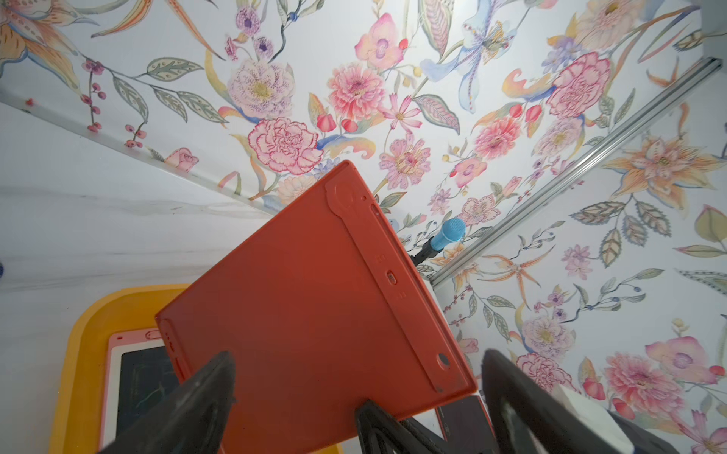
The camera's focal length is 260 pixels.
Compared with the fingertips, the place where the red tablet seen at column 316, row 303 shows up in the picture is higher.
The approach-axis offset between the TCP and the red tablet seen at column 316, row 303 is 54 mm.
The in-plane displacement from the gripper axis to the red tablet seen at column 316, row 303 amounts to 26 mm left and 23 mm down.
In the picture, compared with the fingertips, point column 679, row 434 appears lower.
